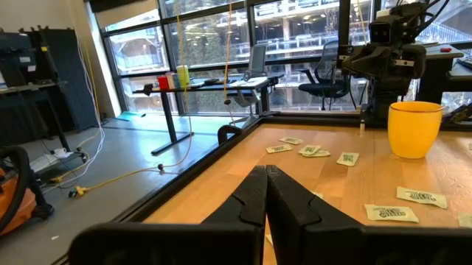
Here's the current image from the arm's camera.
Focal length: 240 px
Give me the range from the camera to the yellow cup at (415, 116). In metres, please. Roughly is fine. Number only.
0.45
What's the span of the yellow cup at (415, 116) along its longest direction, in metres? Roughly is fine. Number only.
0.12
